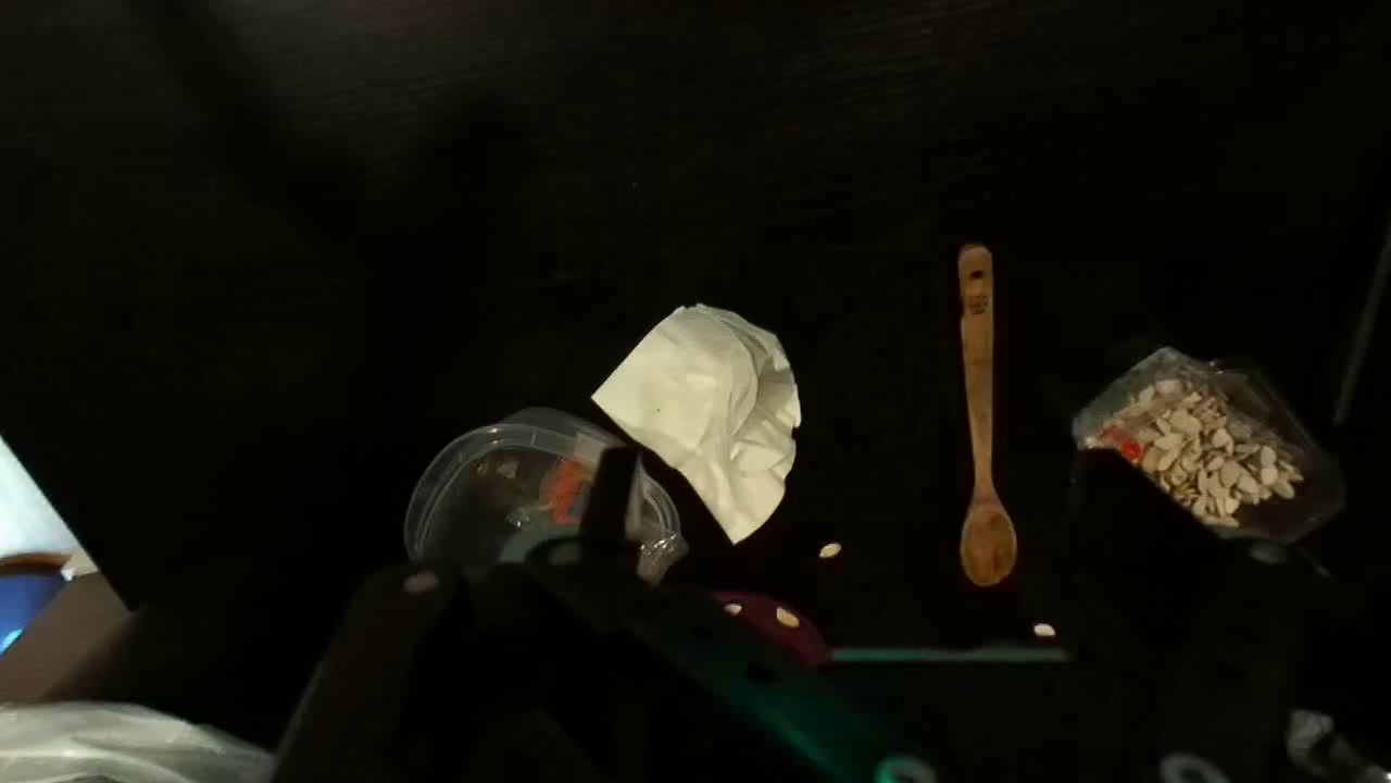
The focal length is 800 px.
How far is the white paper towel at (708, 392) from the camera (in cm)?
57.3
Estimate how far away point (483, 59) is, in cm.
46.4
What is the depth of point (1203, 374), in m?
0.562
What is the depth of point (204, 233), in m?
0.506
